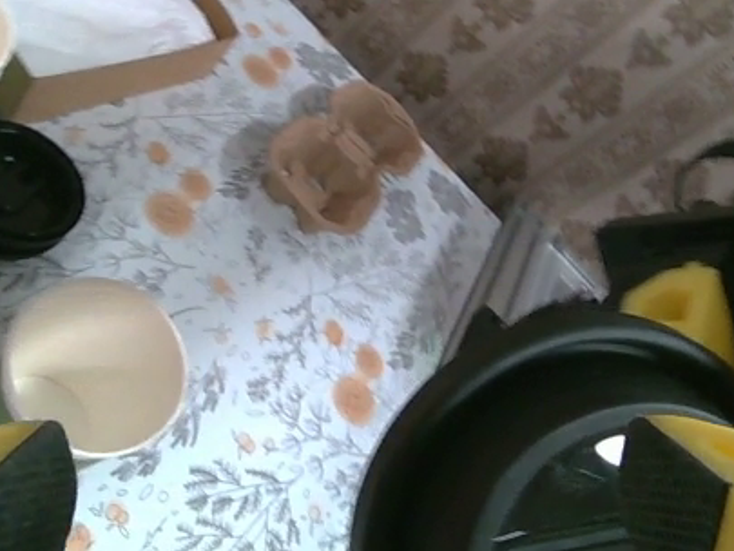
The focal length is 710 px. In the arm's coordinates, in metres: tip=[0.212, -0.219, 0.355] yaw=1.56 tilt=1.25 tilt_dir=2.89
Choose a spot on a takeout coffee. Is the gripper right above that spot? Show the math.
Takeout coffee: at (91, 365)
Spot straight below the gripper: below the picture
Offset right in the picture ≈ 0.039 m
Offset up in the picture ≈ 0.156 m
Picture right, in the arm's axes = (cos(yaw), sin(yaw)) = (cos(1.56), sin(1.56)) = (0.011, 1.000)
Picture up, in the arm's axes = (-sin(yaw), cos(yaw)) = (-1.000, 0.011)
Move = offset right × picture right + offset up × picture up = 0.039 × (0.011, 1.000) + 0.156 × (-1.000, 0.011) = (-0.156, 0.041) m
New position = tip + move = (0.212, -0.219) + (-0.156, 0.041) = (0.056, -0.178) m
Distance to move = √((-0.156)² + 0.041²) = 0.161 m
Lined up (within 0.02 m)? 0.161 ≥ 0.02, so no
